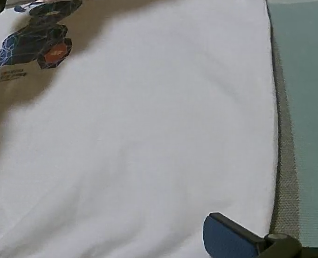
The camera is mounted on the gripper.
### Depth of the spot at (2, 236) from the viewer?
around 7.2 inches

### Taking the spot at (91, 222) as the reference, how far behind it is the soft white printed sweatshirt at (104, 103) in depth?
around 2.2 inches

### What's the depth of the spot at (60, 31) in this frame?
around 12.3 inches

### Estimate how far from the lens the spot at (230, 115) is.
around 8.2 inches

